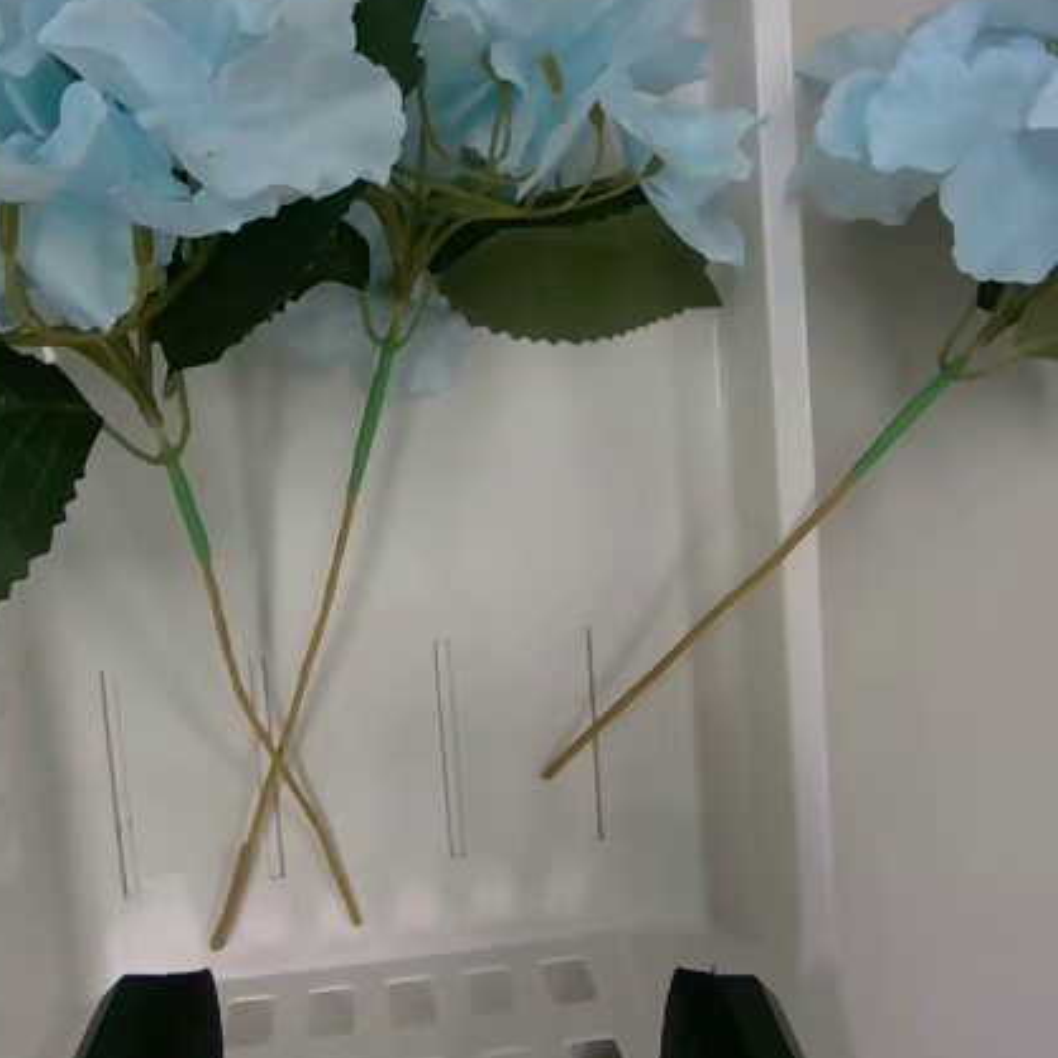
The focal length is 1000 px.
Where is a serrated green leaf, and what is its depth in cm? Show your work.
Pixel: (634, 269)
Endpoints: (568, 230), (587, 339)
Apparent size = √((587 - 568)² + (339 - 230)²) = 111 px
Real size ≈ 3.6 cm
Distance = focal length · real size / apparent size = 1000 · 3.6 / 111 = 32.4 cm
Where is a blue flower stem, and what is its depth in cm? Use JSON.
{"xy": [393, 342], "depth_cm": 31.0}
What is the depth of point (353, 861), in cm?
32.7
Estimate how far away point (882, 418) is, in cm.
34.6
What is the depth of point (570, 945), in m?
0.330
